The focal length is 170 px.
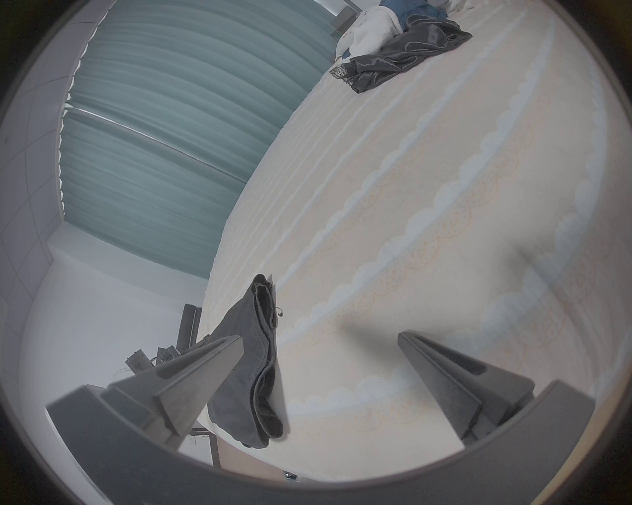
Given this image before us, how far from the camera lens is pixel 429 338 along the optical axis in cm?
7.7

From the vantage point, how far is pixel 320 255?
181 millimetres

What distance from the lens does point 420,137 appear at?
12.4 centimetres

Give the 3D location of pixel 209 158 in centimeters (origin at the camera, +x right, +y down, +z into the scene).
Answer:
(-96.0, -86.0, 127.3)

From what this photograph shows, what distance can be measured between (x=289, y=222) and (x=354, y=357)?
0.718 feet

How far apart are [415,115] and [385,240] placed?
0.147 m

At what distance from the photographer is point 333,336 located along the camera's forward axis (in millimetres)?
130

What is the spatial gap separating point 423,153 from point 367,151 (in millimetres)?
76

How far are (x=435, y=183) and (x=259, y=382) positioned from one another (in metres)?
0.243

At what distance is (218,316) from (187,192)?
1.596 meters

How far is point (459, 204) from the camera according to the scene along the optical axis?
86 mm

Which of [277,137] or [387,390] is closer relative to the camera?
[387,390]

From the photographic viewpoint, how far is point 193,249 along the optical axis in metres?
1.897

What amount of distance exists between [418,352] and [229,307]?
1.436ft

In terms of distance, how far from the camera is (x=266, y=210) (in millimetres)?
423

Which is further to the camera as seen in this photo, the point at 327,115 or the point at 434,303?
the point at 327,115

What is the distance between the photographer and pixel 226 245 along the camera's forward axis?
808 millimetres

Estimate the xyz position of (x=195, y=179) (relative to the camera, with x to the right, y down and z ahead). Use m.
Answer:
(-1.154, -0.714, 1.358)

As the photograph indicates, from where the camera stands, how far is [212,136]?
3.782 ft

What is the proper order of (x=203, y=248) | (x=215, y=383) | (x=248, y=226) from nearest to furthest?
(x=215, y=383), (x=248, y=226), (x=203, y=248)

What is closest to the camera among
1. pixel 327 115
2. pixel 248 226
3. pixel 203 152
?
pixel 327 115

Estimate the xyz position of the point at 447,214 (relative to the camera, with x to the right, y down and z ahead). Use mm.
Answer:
(85, -25, 92)

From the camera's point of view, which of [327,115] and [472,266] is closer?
[472,266]
